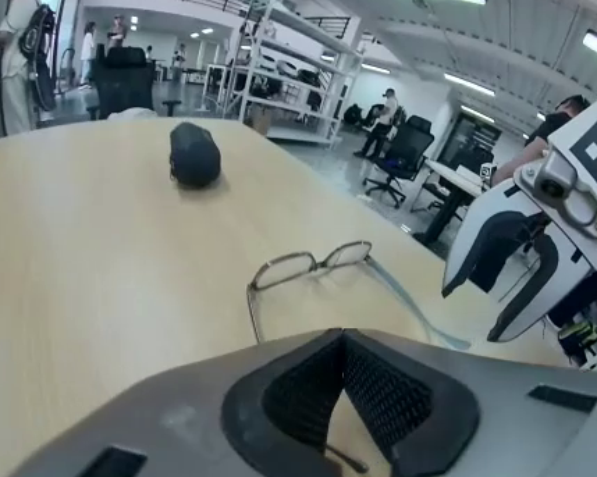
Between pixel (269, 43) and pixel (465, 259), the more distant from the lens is pixel (269, 43).
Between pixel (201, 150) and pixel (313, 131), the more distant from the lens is pixel (313, 131).
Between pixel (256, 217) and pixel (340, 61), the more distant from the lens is pixel (340, 61).
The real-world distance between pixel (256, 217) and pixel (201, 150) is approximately 4.3 inches.
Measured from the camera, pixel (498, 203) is 4.6 inches away.
